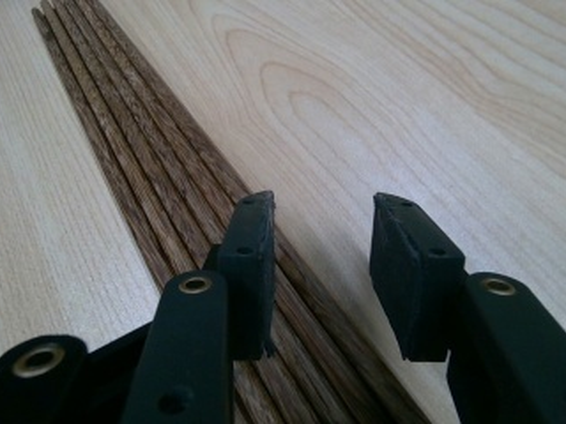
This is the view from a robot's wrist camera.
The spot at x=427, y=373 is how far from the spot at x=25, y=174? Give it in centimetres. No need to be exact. distance from the spot at x=25, y=174 to the spot at x=427, y=373 is roughly 16 centimetres
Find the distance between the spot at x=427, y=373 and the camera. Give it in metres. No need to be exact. In this image, the depth of the spot at x=427, y=373 is roughly 0.10 metres.
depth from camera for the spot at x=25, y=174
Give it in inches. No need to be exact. The estimated depth of the spot at x=25, y=174 from the camera is 6 inches.
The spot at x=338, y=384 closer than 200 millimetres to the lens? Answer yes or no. Yes.
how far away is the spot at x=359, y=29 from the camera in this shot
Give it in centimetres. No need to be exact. From the viewpoint of this photo, the spot at x=359, y=29 is 16 centimetres away.
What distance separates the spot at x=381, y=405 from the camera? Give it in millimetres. From where the picture was taken, the spot at x=381, y=405 is about 95 millimetres away.
